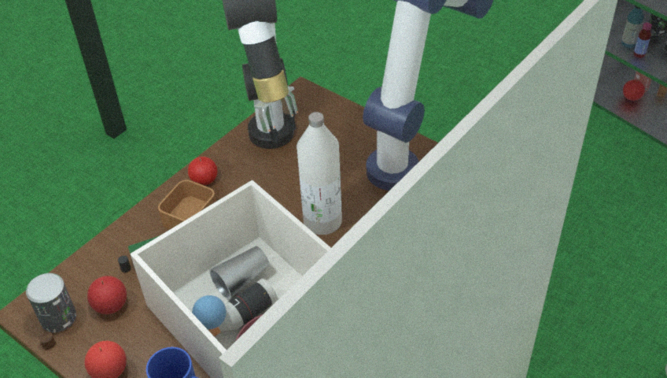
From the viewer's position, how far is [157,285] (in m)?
1.59

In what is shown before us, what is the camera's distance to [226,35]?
382.1 cm

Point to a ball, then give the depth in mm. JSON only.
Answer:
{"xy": [209, 311], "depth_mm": 1614}

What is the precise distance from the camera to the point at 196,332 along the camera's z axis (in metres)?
1.54

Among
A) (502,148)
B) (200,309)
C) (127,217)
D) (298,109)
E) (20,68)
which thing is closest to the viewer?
(502,148)

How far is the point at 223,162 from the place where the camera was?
205.9 centimetres

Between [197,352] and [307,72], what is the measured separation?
7.097 feet

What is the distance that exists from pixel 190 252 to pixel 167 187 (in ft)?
1.01

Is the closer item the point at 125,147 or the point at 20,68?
the point at 125,147

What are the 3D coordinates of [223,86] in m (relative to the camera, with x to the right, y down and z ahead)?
(-0.467, -0.437, 3.560)

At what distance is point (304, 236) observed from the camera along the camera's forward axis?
66.24 inches

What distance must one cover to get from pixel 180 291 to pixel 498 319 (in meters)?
0.71

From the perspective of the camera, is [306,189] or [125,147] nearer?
[306,189]

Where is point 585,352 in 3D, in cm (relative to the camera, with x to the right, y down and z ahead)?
(77.8, 50.4, 258.0)

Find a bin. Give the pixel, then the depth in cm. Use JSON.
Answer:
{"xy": [184, 202], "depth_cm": 196.4}

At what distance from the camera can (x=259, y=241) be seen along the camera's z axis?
6.142 feet

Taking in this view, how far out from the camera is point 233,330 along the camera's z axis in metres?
1.71

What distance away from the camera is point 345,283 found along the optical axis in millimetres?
1119

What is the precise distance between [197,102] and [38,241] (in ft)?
2.92
